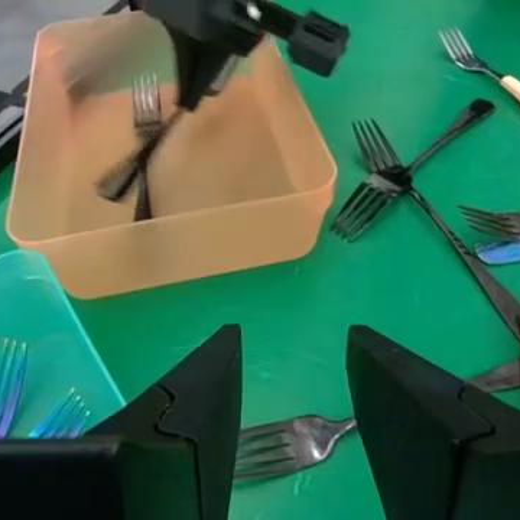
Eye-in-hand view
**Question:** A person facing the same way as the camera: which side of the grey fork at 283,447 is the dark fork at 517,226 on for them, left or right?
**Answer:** right

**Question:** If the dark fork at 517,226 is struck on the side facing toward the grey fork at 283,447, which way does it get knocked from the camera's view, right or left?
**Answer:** right

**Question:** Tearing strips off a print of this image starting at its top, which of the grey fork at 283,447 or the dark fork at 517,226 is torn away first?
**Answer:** the dark fork

